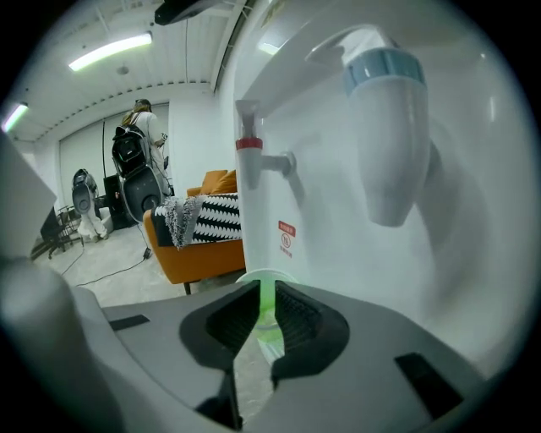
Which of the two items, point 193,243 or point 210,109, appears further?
point 210,109

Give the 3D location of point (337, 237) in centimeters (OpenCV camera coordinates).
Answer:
(6.2, 1.8, 10.6)

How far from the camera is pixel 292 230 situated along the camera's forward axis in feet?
0.461

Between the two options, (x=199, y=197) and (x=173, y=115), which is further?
(x=173, y=115)

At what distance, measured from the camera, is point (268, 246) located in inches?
7.94

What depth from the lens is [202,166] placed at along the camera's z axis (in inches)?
91.08

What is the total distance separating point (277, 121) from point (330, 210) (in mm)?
118

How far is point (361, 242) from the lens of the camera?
3.48 inches

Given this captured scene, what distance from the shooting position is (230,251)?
0.592m

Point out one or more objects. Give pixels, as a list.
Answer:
- white water dispenser (338, 220)

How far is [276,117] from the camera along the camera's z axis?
0.416 ft

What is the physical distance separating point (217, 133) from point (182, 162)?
0.941 metres

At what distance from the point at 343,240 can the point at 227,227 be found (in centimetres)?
49.5

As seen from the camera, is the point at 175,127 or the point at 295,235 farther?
the point at 175,127

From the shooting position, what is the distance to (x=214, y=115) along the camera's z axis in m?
2.105

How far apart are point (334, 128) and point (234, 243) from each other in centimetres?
58.0

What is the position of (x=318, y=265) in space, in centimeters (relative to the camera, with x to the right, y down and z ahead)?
(4.7, 4.5, 11.2)

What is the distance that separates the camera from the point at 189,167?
2242mm
